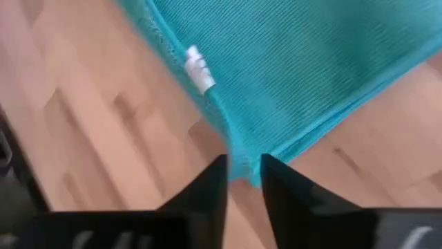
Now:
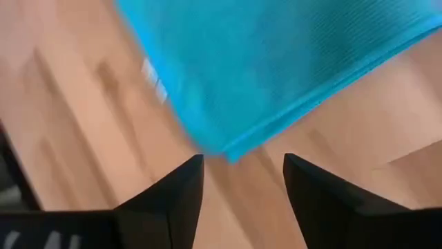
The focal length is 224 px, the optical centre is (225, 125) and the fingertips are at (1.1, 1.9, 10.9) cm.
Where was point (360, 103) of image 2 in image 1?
[383, 118]
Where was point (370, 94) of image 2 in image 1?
[392, 108]
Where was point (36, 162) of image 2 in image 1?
[61, 194]
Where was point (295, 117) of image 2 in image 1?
[317, 137]
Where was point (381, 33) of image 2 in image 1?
[397, 48]
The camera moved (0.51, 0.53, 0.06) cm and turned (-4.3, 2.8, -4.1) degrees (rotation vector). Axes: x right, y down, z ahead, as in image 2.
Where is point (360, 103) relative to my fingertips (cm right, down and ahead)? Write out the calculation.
Same point in image 1: (383, 118)
Lens distortion: small
With the camera's turn undone = (383, 118) rotated by (4.3, -2.8, 4.1) degrees = (368, 112)
Disparity in y = 112 - 103 = 9 px, too small to triangulate
Depth ~ 12.3 cm
Right of the camera = (x - centre x) * depth / focal length = (360 - 225) * 12.3 / 224 = 7.4 cm
Down from the camera = (y - centre y) * depth / focal length = (103 - 125) * 12.3 / 224 = -1.2 cm
From the fingertips = (right, down, depth) - fingertips = (7.4, -1.2, 12.3) - (1.1, 1.9, 10.9) = (6.3, -3.1, 1.4) cm
Between the fingers? no
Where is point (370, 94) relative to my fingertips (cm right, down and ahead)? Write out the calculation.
Same point in image 1: (392, 108)
Lens distortion: small
With the camera's turn undone = (392, 108) rotated by (4.3, -2.8, 4.1) degrees = (378, 103)
Disparity in y = 103 - 94 = 9 px, too small to triangulate
Depth ~ 12.2 cm
Right of the camera = (x - centre x) * depth / focal length = (370 - 225) * 12.2 / 224 = 7.9 cm
Down from the camera = (y - centre y) * depth / focal length = (94 - 125) * 12.2 / 224 = -1.7 cm
From the fingertips = (right, down, depth) - fingertips = (7.9, -1.7, 12.2) - (1.1, 1.9, 10.9) = (6.8, -3.6, 1.3) cm
Between the fingers? no
